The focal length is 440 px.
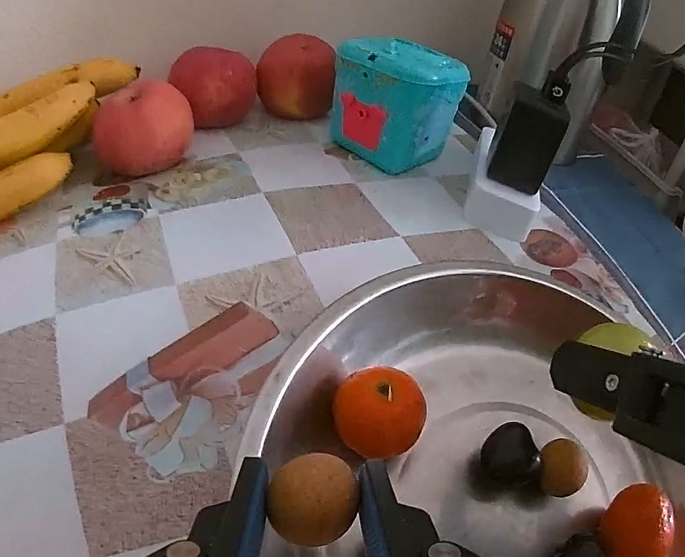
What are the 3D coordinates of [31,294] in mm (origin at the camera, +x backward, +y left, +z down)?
(-194, 170, 1)

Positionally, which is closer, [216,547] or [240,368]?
[216,547]

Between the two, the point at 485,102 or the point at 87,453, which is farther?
the point at 485,102

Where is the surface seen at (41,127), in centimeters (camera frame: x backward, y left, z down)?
(-23.0, 19.7, -11.3)

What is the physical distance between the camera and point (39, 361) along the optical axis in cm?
16.9

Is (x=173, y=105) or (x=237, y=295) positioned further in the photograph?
(x=173, y=105)

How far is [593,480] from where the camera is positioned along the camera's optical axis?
0.558ft

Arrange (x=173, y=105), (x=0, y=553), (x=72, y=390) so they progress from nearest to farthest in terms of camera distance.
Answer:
(x=0, y=553)
(x=72, y=390)
(x=173, y=105)

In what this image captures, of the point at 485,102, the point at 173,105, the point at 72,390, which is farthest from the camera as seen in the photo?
the point at 485,102

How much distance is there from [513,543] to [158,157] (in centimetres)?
29.8

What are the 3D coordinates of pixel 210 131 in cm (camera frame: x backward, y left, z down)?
(-33.5, 10.5, -12.5)

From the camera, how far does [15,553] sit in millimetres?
109

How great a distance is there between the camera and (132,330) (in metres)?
0.190

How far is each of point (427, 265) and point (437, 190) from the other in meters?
0.130

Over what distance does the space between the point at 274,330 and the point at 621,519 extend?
18.2cm

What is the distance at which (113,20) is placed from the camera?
29.9cm

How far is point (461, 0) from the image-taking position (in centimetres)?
42.5

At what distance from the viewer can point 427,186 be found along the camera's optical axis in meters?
0.314

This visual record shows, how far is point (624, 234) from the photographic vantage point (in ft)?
1.096

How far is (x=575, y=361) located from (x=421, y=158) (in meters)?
0.223

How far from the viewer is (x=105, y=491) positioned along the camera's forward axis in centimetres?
13.7

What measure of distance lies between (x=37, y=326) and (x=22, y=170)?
0.418 ft

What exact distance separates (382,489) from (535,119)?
237 mm
